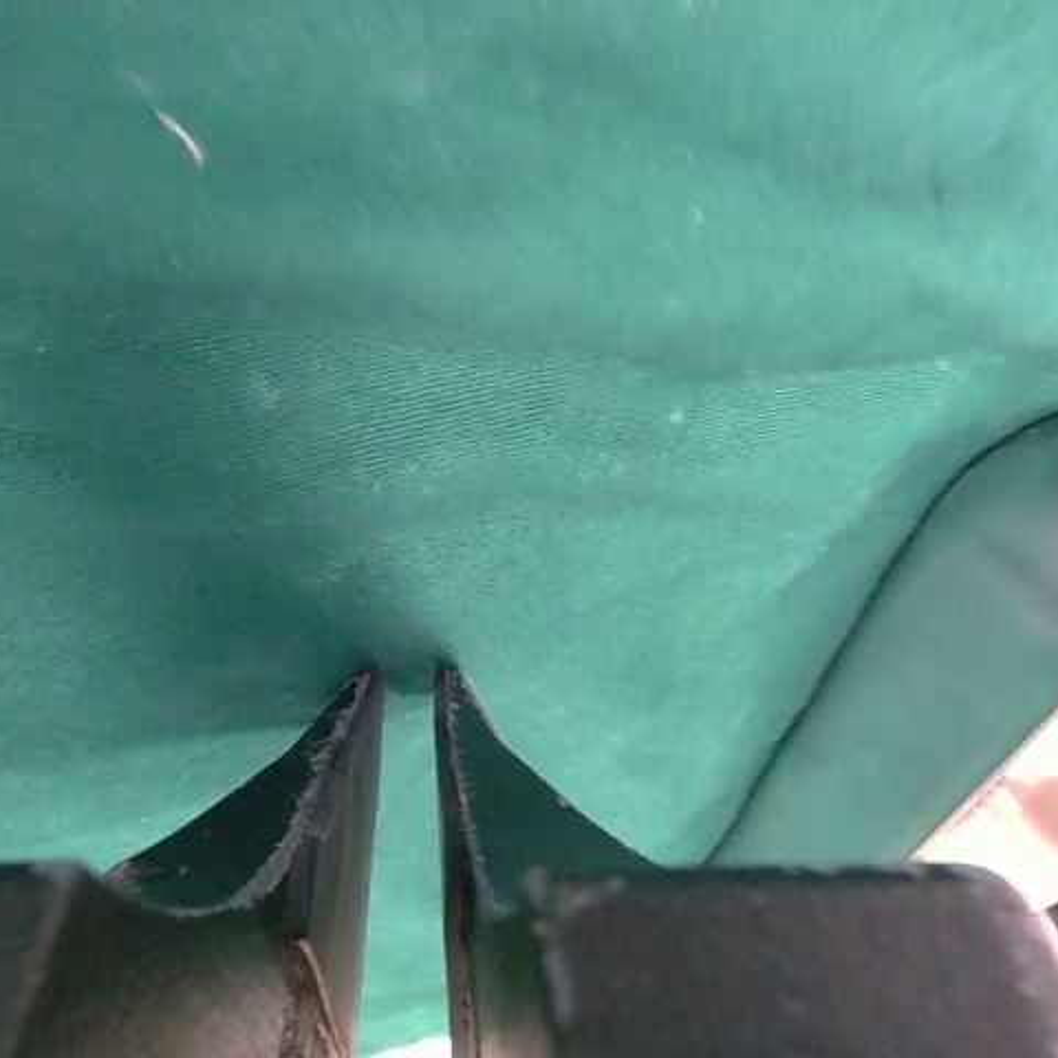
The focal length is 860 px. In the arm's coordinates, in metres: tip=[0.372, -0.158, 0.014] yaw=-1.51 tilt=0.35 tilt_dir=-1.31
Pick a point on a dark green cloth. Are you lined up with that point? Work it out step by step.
Dark green cloth: at (208, 358)
Going straight down, the gripper lands at: (407, 676)
Gap right in the image ≈ -0.021 m
Gap up in the image ≈ 0.066 m
Image right, in the arm's axes = (cos(yaw), sin(yaw)) = (cos(-1.51), sin(-1.51)) = (0.061, -0.998)
Image up, in the arm's axes = (-sin(yaw), cos(yaw)) = (0.998, 0.061)
Move = gap right × image right + gap up × image up = -0.021 × (0.061, -0.998) + 0.066 × (0.998, 0.061) = (0.065, 0.025) m
Goal = tip + move = (0.372, -0.158) + (0.065, 0.025) = (0.437, -0.133) m
Length of the move = √(0.065² + 0.025²) = 0.070 m
Lined up (within 0.02 m)? 0.070 ≥ 0.02, so no
